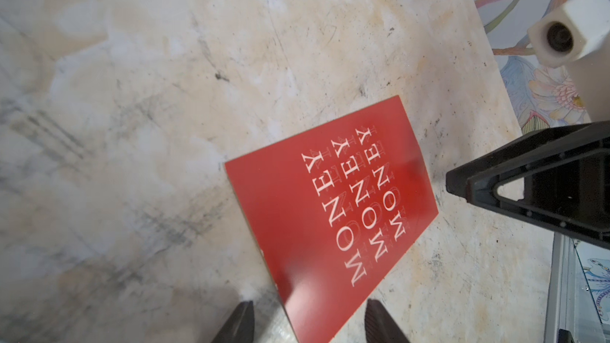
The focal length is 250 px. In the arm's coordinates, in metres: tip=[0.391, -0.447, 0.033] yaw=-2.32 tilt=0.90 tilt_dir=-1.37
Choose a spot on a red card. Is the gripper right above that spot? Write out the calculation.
Red card: pixel (335, 196)
Going straight down, the gripper lands at: (287, 305)
Error right in the picture ≈ 0.028 m
Error up in the picture ≈ 0.048 m
Picture right, in the arm's axes = (cos(yaw), sin(yaw)) = (cos(-2.32), sin(-2.32)) = (-0.681, -0.732)
Picture up, in the arm's axes = (-sin(yaw), cos(yaw)) = (0.732, -0.681)
Move = error right × picture right + error up × picture up = 0.028 × (-0.681, -0.732) + 0.048 × (0.732, -0.681) = (0.016, -0.053) m
Target = tip + move = (0.391, -0.447) + (0.016, -0.053) = (0.407, -0.500) m
Length of the move = √(0.016² + (-0.053)²) = 0.055 m
Lined up (within 0.02 m)? 0.055 ≥ 0.02, so no
